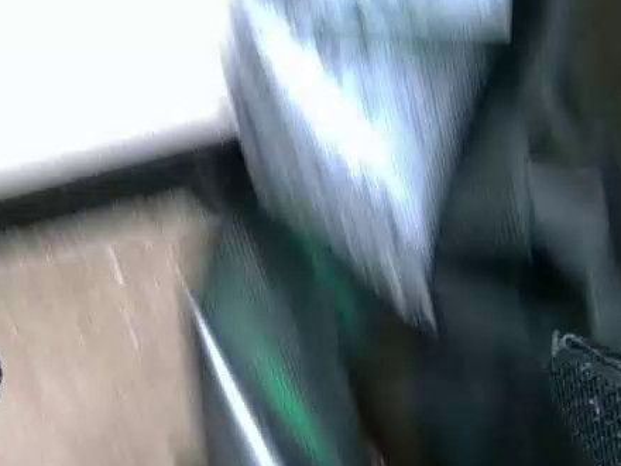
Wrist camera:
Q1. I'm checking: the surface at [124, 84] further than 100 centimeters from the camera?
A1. no

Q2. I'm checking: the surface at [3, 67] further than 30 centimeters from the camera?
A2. yes

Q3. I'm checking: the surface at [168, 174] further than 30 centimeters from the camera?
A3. yes

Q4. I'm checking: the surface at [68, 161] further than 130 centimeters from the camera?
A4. no

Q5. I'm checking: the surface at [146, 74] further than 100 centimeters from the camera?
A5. no

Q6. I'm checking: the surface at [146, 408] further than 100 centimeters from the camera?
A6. no

